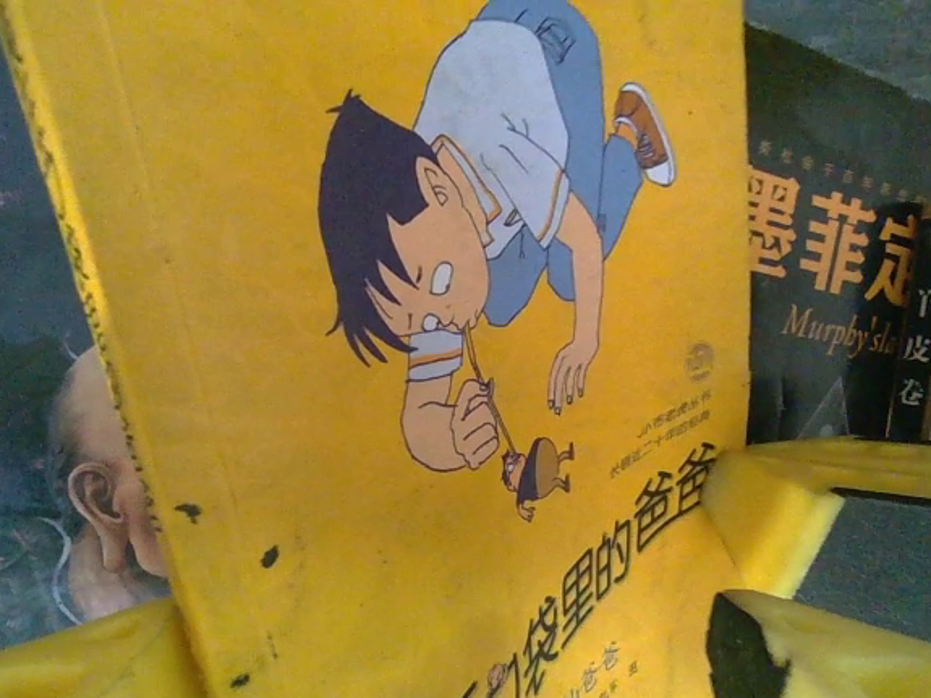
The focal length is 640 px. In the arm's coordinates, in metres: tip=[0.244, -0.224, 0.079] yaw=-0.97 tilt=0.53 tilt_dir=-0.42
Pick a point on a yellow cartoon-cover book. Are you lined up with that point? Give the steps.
Yellow cartoon-cover book: at (408, 255)
Going straight down, the gripper lands at: (438, 584)
Offset right in the image: about -0.002 m
Offset up in the image: about 0.054 m
Image right, in the arm's axes = (cos(yaw), sin(yaw)) = (cos(-0.97), sin(-0.97)) = (0.565, -0.825)
Image up, in the arm's axes = (-sin(yaw), cos(yaw)) = (0.825, 0.565)
Move = offset right * image right + offset up * image up = -0.002 * (0.565, -0.825) + 0.054 * (0.825, 0.565) = (0.043, 0.032) m
Target = tip + move = (0.244, -0.224) + (0.043, 0.032) = (0.287, -0.192) m
Distance to move = sqrt(0.043^2 + 0.032^2) = 0.054 m
Lined up (within 0.02 m)? 0.054 >= 0.02, so no
